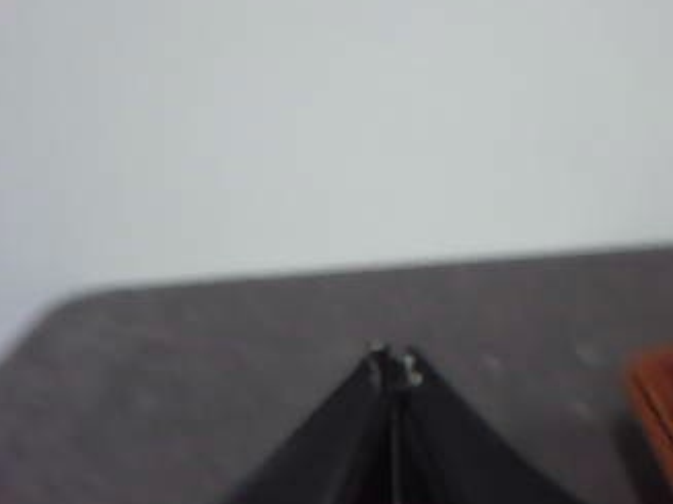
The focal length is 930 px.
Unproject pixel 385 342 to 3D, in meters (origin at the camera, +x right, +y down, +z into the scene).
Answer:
(0.037, 0.067, 0.701)

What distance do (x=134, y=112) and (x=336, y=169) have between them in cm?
17.4

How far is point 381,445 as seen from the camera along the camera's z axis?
0.113 m

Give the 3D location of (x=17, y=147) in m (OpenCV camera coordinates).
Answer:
(-0.265, -0.088, 0.797)

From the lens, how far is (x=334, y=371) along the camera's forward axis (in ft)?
2.192

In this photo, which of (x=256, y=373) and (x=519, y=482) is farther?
(x=256, y=373)

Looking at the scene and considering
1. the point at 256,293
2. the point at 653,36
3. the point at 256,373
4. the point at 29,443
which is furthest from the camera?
the point at 256,293

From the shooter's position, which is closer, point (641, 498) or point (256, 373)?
point (641, 498)

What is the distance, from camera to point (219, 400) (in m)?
0.648

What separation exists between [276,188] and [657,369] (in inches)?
15.40

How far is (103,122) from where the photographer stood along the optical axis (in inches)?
30.95

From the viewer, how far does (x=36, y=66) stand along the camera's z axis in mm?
772

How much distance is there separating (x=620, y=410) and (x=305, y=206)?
333 mm

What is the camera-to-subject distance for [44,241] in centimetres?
82.7

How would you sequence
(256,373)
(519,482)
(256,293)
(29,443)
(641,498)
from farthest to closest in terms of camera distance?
(256,293)
(256,373)
(29,443)
(641,498)
(519,482)

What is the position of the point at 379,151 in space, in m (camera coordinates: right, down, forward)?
(0.036, -0.085, 0.785)

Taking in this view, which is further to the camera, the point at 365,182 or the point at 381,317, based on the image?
the point at 365,182

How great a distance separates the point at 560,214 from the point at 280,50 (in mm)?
277

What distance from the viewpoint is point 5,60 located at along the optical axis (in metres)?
0.771

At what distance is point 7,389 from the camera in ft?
2.298

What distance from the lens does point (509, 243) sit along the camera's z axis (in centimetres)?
81.0

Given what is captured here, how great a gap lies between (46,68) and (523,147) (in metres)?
0.399

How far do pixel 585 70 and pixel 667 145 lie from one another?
0.097 m
